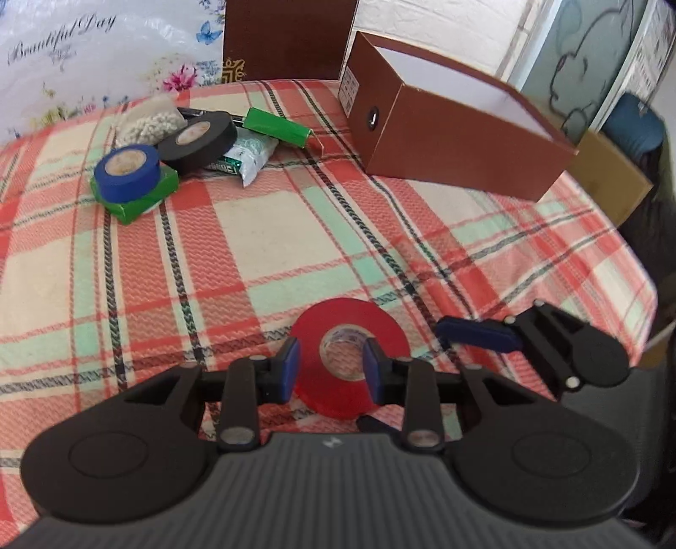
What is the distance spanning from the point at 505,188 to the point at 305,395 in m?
0.346

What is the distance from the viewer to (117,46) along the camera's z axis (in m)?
0.258

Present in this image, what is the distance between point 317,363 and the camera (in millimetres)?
166

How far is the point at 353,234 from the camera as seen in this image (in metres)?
0.248

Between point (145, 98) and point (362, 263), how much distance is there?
370 mm

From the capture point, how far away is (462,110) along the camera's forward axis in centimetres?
23.7

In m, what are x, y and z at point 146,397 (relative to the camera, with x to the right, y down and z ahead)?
(-0.051, 0.035, 0.072)

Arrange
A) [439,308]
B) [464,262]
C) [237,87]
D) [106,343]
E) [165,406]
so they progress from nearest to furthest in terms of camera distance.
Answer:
[165,406] < [106,343] < [439,308] < [464,262] < [237,87]

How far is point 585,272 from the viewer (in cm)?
29.7

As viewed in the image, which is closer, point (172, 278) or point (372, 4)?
point (172, 278)

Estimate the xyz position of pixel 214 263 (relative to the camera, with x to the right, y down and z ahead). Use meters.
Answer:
(-0.077, -0.006, 0.203)

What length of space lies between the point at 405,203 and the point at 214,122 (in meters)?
0.194

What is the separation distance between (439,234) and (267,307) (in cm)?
17.0

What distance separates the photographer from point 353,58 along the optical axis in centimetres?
32.2

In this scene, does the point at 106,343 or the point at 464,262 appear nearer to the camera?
the point at 106,343

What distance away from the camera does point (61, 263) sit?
17.1 centimetres

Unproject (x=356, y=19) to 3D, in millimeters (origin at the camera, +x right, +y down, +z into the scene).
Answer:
(46, -425, 403)

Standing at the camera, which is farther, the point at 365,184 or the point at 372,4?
the point at 372,4

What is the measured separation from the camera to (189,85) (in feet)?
1.196

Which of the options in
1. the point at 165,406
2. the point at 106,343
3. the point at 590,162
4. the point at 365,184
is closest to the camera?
the point at 165,406

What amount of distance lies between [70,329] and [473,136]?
0.368 meters

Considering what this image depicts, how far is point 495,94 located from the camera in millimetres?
396

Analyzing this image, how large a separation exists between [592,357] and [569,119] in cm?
132.2
